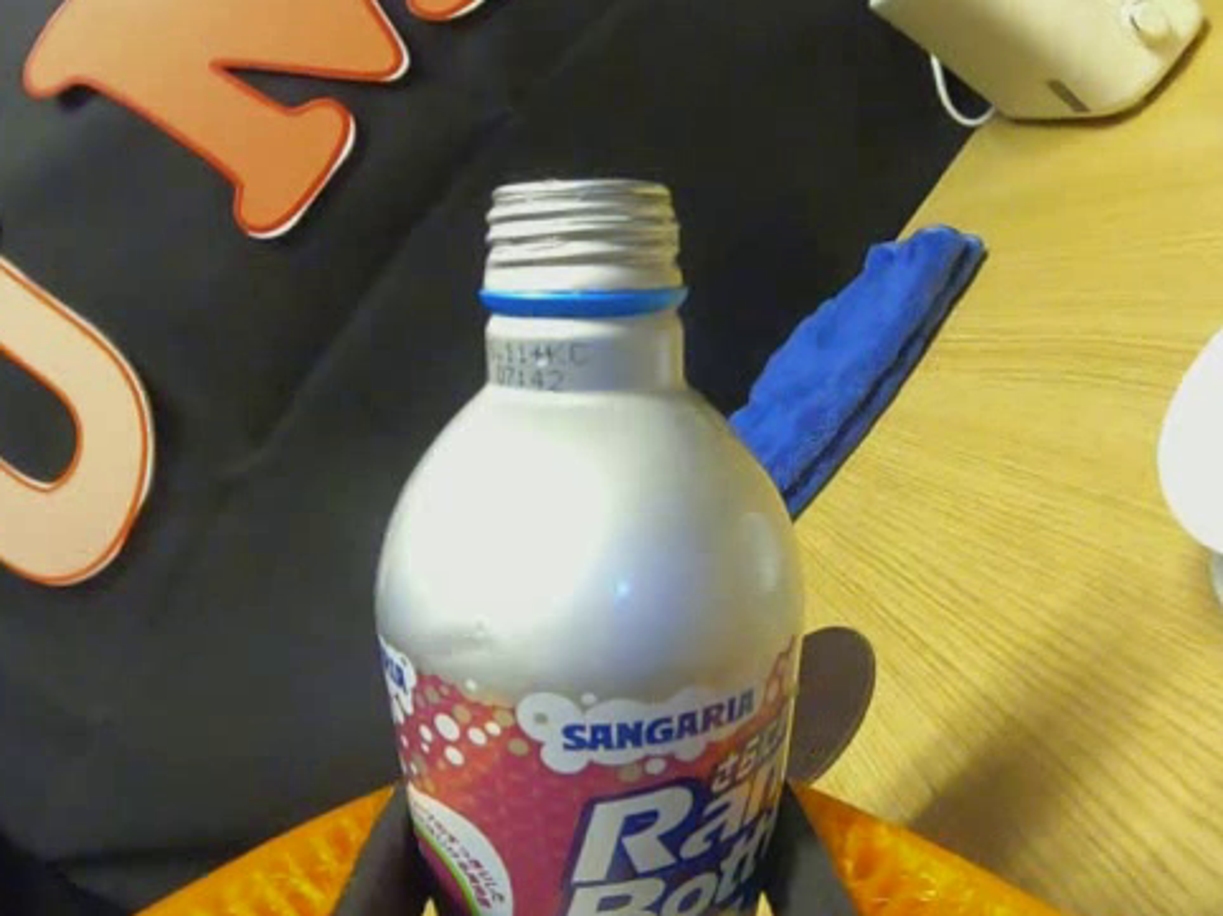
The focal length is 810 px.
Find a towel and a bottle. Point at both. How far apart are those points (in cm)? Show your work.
Towel: pixel (861, 341), depth ~ 44.2 cm
Bottle: pixel (589, 544), depth ~ 8.9 cm
Difference in the image plane ~ 18.8 cm
Depth difference = 44.2 - 8.9 = 35.3 cm
Distance = sqrt(difference in the image plane**2 + depth difference**2) = sqrt(18.8**2 + 35.3**2) = 40.0 cm
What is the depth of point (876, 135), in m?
0.56
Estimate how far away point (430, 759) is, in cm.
10.0
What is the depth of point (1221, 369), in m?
0.14
